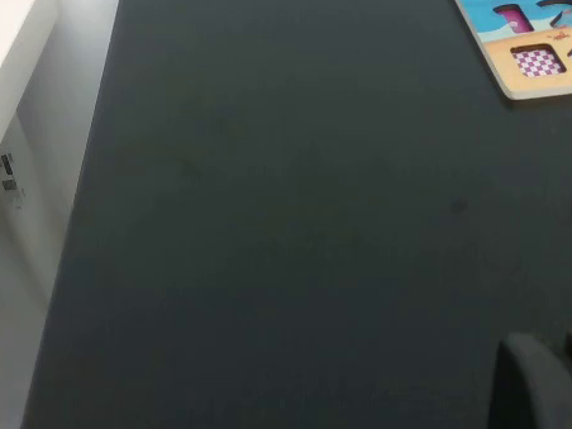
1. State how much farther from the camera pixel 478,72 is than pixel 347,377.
0.165 metres
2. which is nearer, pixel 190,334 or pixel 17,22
pixel 190,334
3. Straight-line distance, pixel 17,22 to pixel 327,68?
0.253 metres
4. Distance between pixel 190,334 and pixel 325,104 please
0.191 metres
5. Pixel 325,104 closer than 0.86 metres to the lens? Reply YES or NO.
YES
